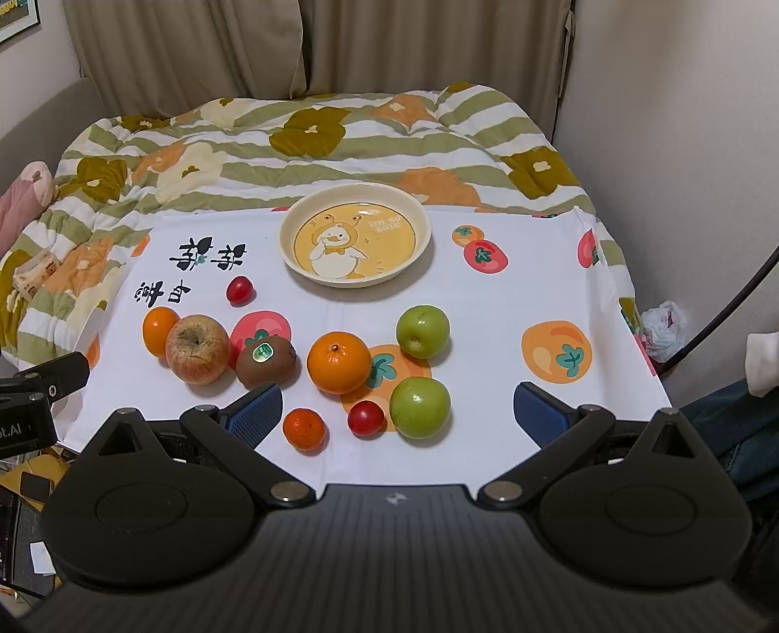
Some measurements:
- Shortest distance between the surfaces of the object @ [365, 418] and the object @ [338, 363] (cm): 1.4
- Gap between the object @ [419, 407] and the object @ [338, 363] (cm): 3.2
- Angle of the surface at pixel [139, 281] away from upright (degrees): 90
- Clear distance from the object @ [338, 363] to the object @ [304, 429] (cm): 2.5
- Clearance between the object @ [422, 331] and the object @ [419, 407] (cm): 4.1
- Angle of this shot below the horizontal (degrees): 55
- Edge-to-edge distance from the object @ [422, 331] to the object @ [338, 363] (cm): 3.7
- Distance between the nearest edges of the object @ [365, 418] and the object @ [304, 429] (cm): 2.2
